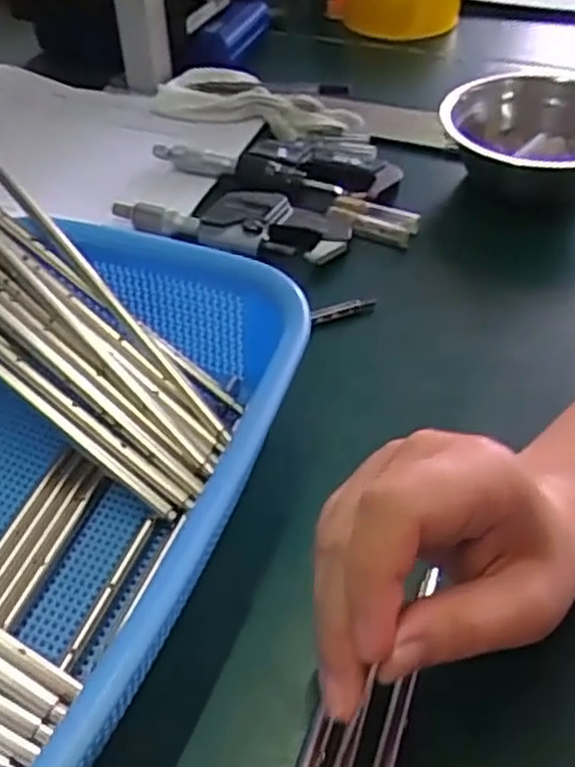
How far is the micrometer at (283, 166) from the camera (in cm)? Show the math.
Opposite edges: (153, 145), (404, 175)
Real size ≈ 19.2 cm
Size in the image = √((404 - 153)² + (175 - 145)²) = 253 px
Focal length ≈ 740 px
Depth = focal length · real size / size in the image = 740 · 19.2 / 253 = 56.2 cm
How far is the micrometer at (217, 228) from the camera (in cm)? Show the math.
Opposite edges: (112, 206), (352, 236)
Real size ≈ 16.4 cm
Size in the image = √((352 - 112)² + (236 - 206)²) = 242 px
Depth = focal length · real size / size in the image = 740 · 16.4 / 242 = 50.1 cm
